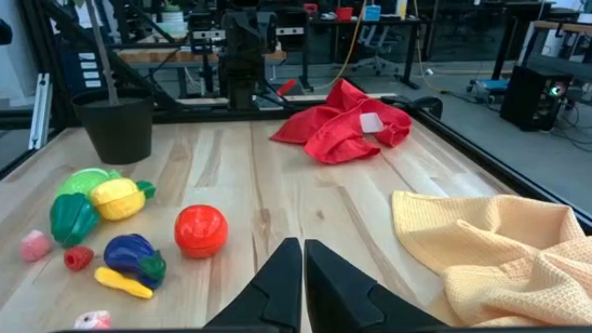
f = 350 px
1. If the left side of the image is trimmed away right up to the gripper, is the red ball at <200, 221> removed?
yes
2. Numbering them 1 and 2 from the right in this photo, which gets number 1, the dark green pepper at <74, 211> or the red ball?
the red ball
